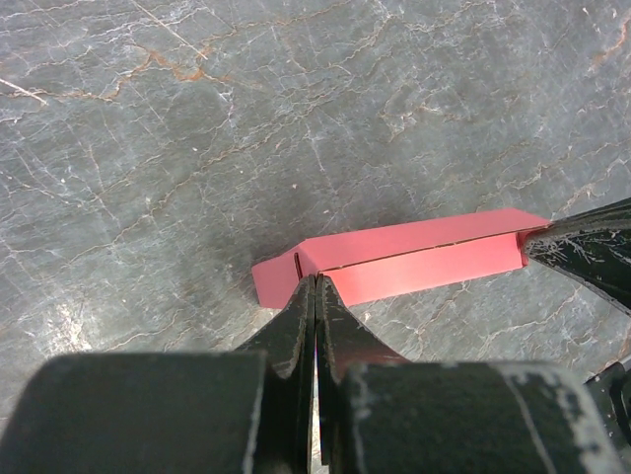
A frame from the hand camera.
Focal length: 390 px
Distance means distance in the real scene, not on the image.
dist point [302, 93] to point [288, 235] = 9.4 centimeters.
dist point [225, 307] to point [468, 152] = 21.7 centimeters.
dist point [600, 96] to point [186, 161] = 39.4 centimeters.
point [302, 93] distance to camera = 25.3 centimeters.
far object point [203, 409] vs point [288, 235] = Point [288, 235].
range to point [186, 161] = 22.1 centimeters.
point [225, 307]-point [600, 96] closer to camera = Point [225, 307].
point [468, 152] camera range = 30.2 centimeters.
